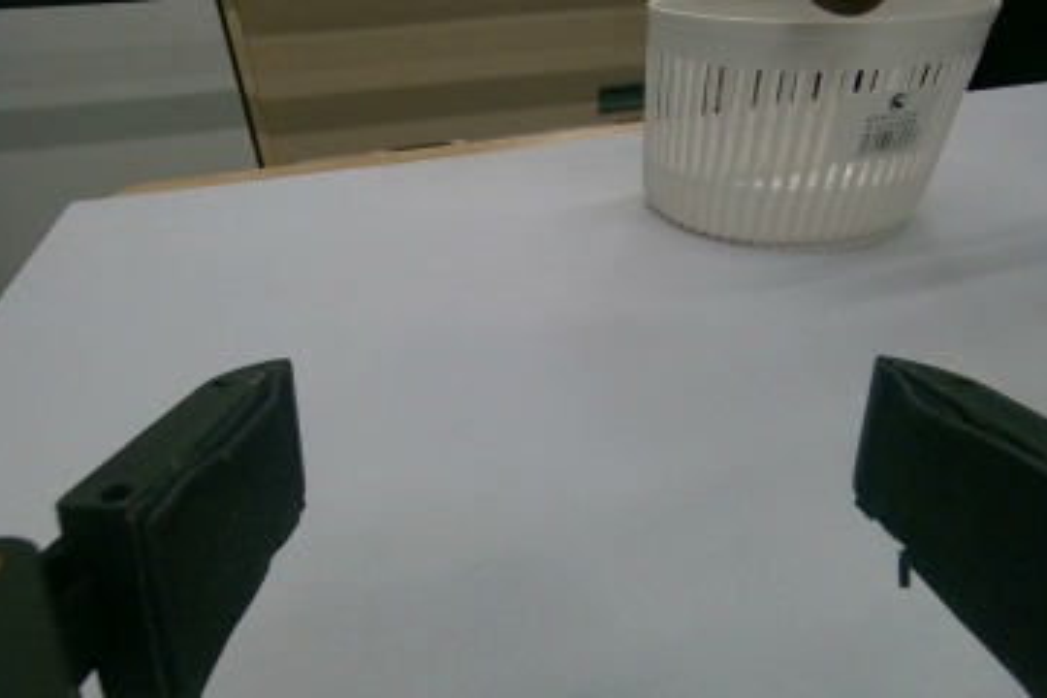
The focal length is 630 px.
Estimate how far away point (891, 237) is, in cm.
31.5
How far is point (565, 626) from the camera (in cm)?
14.9
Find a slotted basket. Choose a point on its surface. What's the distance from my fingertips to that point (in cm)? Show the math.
Where the fingertips would meet: at (563, 390), depth ≈ 11.4 cm
Slotted basket: at (809, 123), depth ≈ 27.0 cm
Ahead = object depth − fingertip depth = 27.0 − 11.4 = 15.6 cm
Right of the fingertips ≈ 11.9 cm
Down from the fingertips ≈ -10.4 cm
Distance = √(ahead² + right² + down²) = √(15.6² + 11.9² + (-10.4)²) = 22.2 cm
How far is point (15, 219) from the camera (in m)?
1.235
